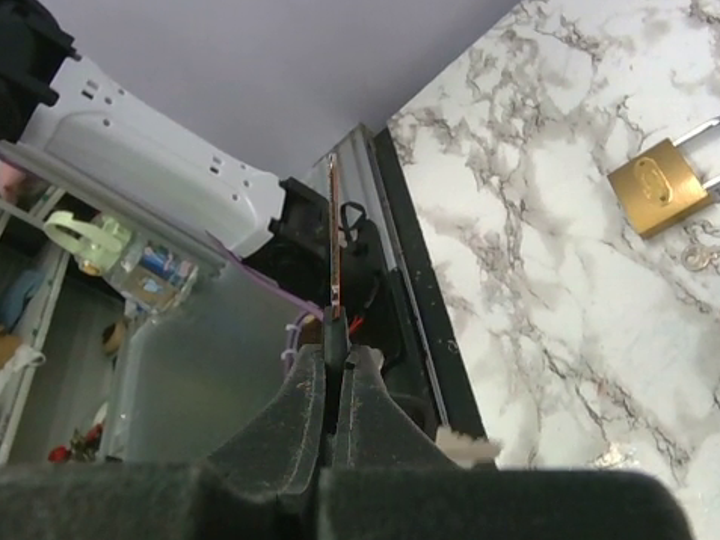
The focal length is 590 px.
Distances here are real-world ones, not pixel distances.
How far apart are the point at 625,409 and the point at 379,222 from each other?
36.4cm

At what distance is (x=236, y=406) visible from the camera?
2.258 ft

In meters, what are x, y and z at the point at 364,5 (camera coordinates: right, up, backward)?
(0.005, 0.310, -0.696)

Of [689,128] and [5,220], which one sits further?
[5,220]

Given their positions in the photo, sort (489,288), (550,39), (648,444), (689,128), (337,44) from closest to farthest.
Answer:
(648,444), (689,128), (489,288), (550,39), (337,44)

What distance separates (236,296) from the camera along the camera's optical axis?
82.2 cm

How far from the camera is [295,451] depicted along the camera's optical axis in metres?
0.08

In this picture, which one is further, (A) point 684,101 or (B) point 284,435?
(A) point 684,101

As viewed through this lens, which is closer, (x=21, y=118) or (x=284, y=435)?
(x=284, y=435)

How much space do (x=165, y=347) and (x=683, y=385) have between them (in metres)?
0.75

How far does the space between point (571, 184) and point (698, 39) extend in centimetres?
15.0

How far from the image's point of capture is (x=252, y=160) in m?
0.82

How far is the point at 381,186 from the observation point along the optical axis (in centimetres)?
70.6

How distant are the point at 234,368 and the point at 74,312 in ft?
8.43

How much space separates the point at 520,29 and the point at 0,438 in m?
2.05

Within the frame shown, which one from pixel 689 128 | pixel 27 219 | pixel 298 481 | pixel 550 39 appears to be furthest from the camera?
pixel 27 219

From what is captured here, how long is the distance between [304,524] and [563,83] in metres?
0.58

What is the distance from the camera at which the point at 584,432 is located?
0.38m

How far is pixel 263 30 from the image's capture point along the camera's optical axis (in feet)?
2.31

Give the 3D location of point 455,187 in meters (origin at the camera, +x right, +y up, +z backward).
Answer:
(0.096, 0.083, -0.600)

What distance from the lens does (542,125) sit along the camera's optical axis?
0.55 m

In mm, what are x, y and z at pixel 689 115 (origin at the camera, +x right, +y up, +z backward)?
(249, 117, -443)

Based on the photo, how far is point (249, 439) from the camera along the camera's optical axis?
0.09 metres
